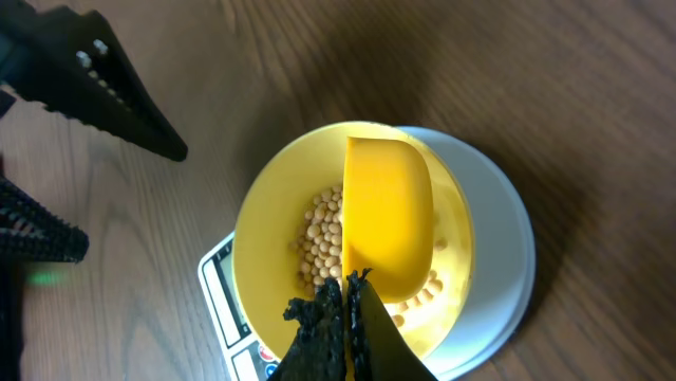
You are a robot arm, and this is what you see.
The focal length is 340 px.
<question>Find which of the bowl seen at [303, 170] and the bright yellow scoop seen at [388, 229] lies farther from the camera.</question>
<answer>The bowl.</answer>
<question>From end to end, how long is the bright yellow scoop seen at [388, 229]?</question>
<answer>5.7 centimetres.</answer>
<question>Determine whether the bright yellow scoop seen at [388, 229] is narrower than 7 centimetres. Yes or no?</question>
<answer>Yes.</answer>
<question>Depth estimate for the scale seen at [501, 289], please.</question>
<answer>16.6 centimetres.</answer>
